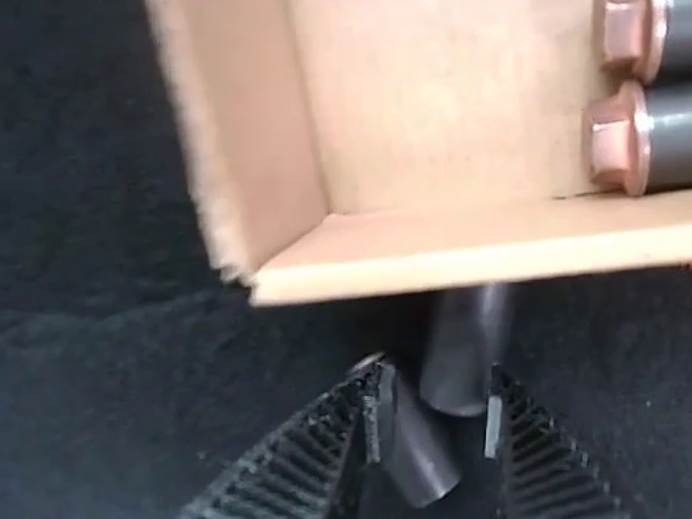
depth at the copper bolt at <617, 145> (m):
0.125
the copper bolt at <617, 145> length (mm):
20
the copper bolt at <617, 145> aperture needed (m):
0.013
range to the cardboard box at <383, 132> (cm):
14.3
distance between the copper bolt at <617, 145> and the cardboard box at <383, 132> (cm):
5.3
